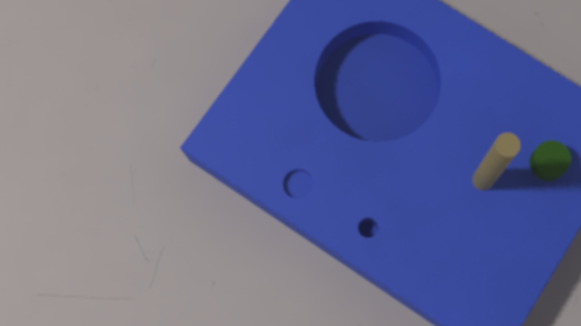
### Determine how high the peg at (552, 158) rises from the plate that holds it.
around 1 centimeter

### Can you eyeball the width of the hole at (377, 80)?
around 5 centimeters

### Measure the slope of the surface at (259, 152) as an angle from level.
around 0°

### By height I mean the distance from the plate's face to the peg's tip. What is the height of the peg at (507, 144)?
around 6 centimeters

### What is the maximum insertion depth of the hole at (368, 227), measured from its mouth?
around 1 centimeter

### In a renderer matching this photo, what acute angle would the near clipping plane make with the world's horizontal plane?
around 13°

